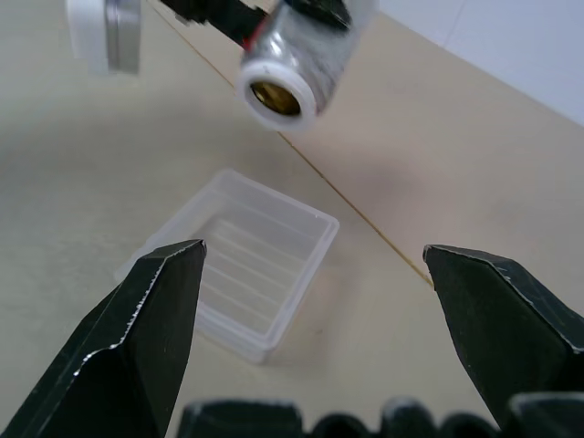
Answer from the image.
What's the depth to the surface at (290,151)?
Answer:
About 39.1 cm
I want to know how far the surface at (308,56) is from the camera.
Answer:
About 19.3 cm
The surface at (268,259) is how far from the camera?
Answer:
About 29.6 cm
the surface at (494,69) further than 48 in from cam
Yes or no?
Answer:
No
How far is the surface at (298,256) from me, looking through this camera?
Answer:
About 30.0 cm
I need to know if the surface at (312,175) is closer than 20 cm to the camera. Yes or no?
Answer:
No
